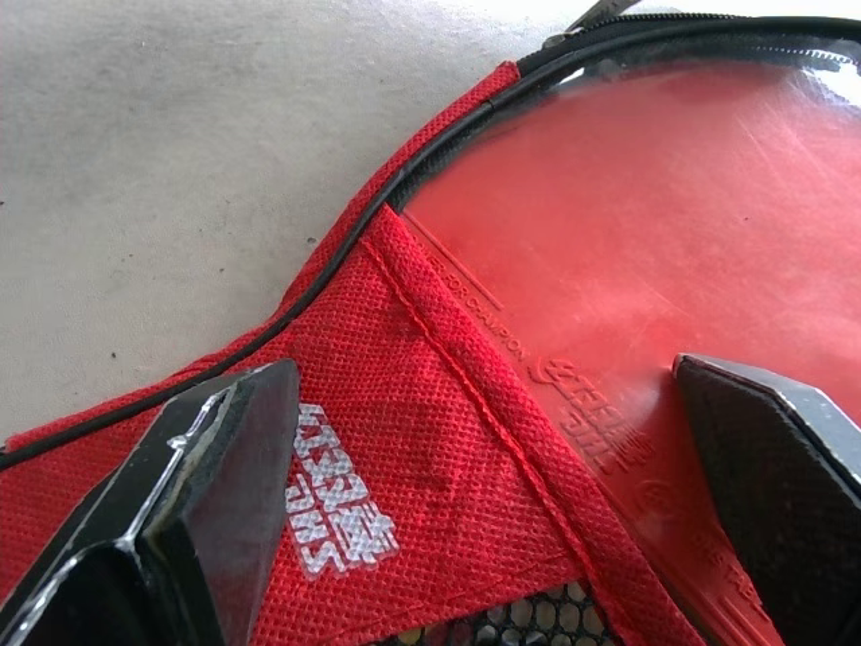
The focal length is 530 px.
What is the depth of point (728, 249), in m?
0.114
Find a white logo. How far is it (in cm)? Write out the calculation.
Position in the image: (330, 505)
Endpoints: (304, 404), (354, 566)
Size in the image = sqrt((354 - 304)^2 + (566 - 404)^2) = 170 px
Physical size: about 3.0 cm
Distance from the camera = focal length * physical size / size in the image = 530 * 3.0 / 170 = 9.4 cm
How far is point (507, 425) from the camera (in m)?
0.092
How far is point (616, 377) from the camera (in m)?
0.101
